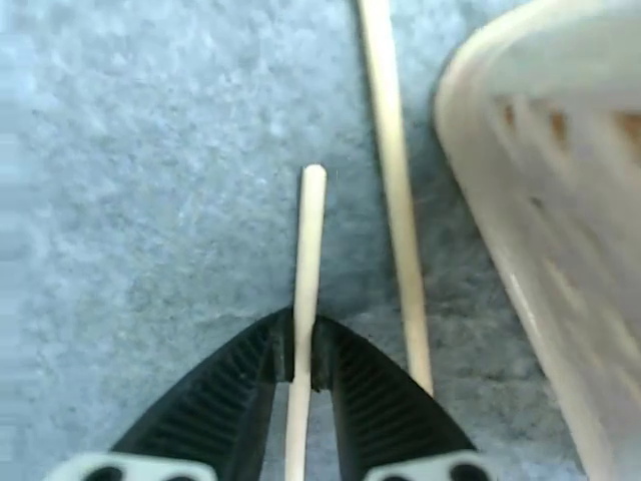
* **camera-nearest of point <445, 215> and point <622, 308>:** point <622, 308>
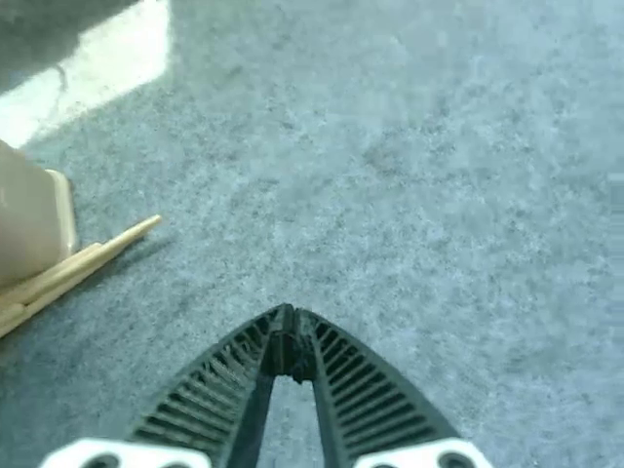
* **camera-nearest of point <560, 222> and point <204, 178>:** point <560, 222>
